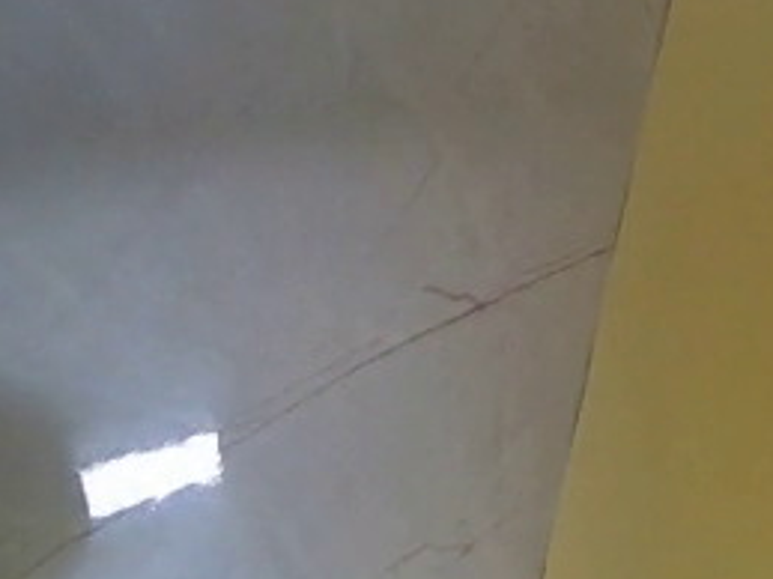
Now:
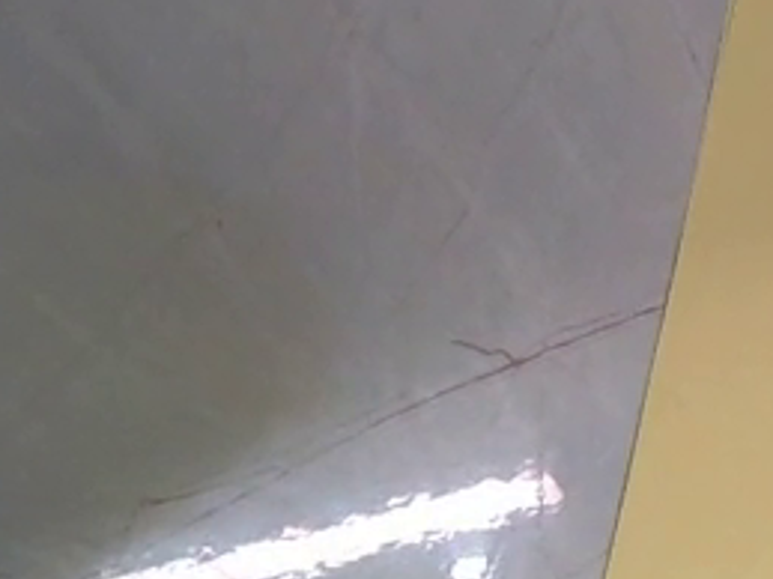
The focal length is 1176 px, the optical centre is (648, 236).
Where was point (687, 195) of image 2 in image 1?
[637, 139]
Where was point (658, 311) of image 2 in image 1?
[607, 252]
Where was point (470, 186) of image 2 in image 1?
[443, 134]
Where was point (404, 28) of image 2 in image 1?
out of view
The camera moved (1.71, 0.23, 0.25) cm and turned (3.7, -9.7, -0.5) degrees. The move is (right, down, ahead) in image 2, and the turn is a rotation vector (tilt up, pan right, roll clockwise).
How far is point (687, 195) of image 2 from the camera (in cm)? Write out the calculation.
In image 1: (637, 139)
Lens distortion: small
Corrected for the turn = (637, 139) rotated by (-3.7, 9.7, 0.5) degrees = (838, 215)
Parallax in x = 838 - 687 = 151 px
Pixels from centre = 838 - 648 = 190 px
Depth = (focal length * move right - pixels from centre * move ahead) / parallax = (1176 * 1.71 - 190 * 0.25) / 151 = (2010.96 - 47.5) / 151 = 1963.46 / 151 = 13.0 cm
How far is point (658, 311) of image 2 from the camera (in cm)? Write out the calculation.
In image 1: (607, 252)
Lens distortion: small
Corrected for the turn = (607, 252) rotated by (-3.7, 9.7, 0.5) degrees = (807, 329)
Parallax in x = 807 - 658 = 149 px
Pixels from centre = 807 - 648 = 159 px
Depth = (focal length * move right - pixels from centre * move ahead) / parallax = (1176 * 1.71 - 159 * 0.25) / 149 = (2010.96 - 39.75) / 149 = 1971.21 / 149 = 13.2 cm
